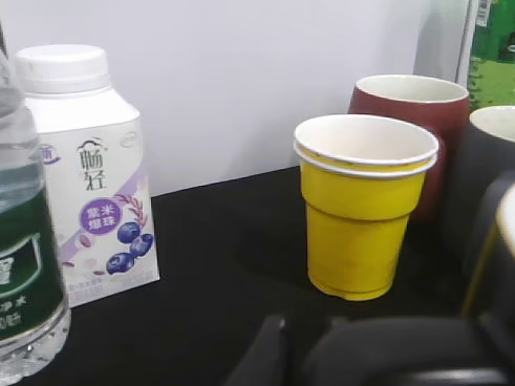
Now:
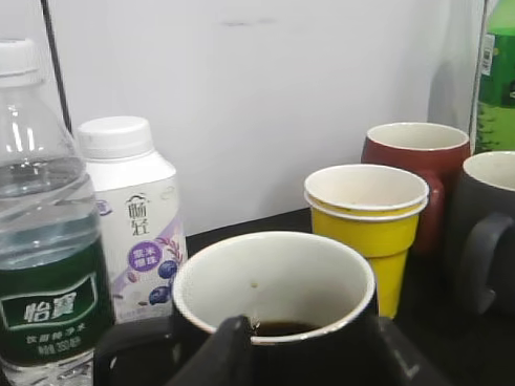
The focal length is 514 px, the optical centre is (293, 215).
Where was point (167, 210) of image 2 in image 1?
[128, 160]
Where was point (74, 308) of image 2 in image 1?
[12, 278]
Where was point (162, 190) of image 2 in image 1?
[122, 135]
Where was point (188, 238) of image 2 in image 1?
[153, 198]
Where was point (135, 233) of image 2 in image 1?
[89, 187]
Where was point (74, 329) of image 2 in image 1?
[12, 304]
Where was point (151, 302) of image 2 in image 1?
[109, 271]
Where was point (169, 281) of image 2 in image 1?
[130, 247]
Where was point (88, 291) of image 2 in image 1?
[29, 256]
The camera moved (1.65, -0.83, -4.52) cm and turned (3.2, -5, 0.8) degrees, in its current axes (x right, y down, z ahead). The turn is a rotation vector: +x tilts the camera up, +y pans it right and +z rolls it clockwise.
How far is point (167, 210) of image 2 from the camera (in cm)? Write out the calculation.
Match in image 1: (128, 160)
Lens distortion: small
Without the rotation = (128, 160) rotated by (-3.2, 5, -0.8) degrees = (176, 192)
Disparity in y = 192 - 210 = -18 px
Pixels from centre = 192 - 215 = -23 px
Depth = (focal length * move down - pixels from centre * move ahead) / disparity = (514 * (-0.83) - (-23) * (-4.52)) / (-18) = (-426.62 - 103.96) / (-18) = -530.58 / (-18) = 29.5 cm
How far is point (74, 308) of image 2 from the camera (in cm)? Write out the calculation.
Match in image 1: (12, 278)
Lens distortion: small
Without the rotation = (12, 278) rotated by (-3.2, 5, -0.8) degrees = (67, 308)
Disparity in x = 67 - 74 = -7 px, too small to triangulate
Depth: about 25.1 cm
